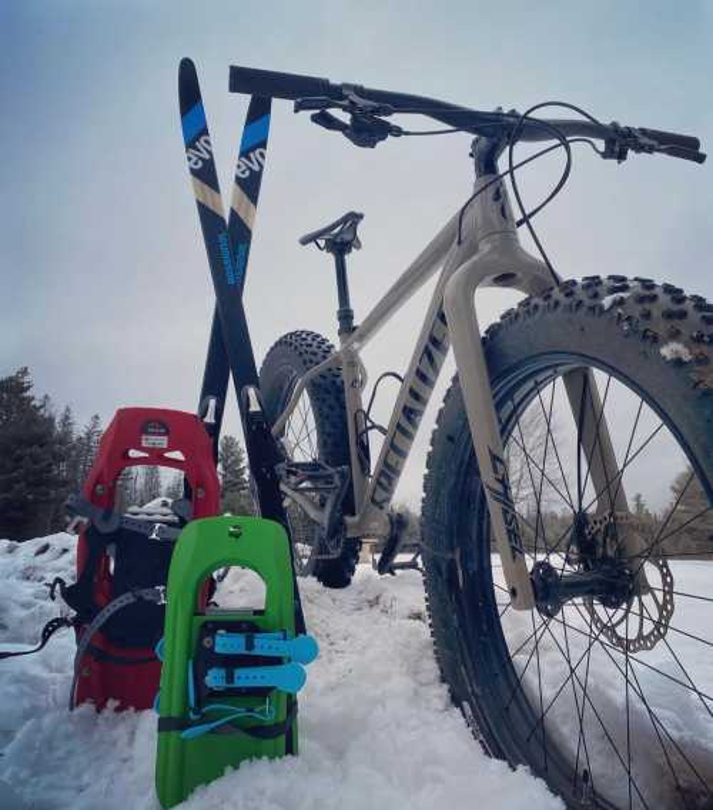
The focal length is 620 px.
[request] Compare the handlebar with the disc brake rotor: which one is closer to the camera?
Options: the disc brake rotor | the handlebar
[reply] the disc brake rotor
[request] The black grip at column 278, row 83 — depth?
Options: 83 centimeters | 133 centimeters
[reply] 83 centimeters
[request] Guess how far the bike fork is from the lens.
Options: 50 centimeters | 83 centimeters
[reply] 83 centimeters
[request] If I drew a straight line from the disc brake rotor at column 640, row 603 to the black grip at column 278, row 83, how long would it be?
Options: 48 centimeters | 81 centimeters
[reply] 81 centimeters
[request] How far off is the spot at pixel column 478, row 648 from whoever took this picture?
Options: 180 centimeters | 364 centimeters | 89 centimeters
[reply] 89 centimeters
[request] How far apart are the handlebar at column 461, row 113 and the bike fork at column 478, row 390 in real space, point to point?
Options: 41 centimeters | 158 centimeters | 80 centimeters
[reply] 41 centimeters
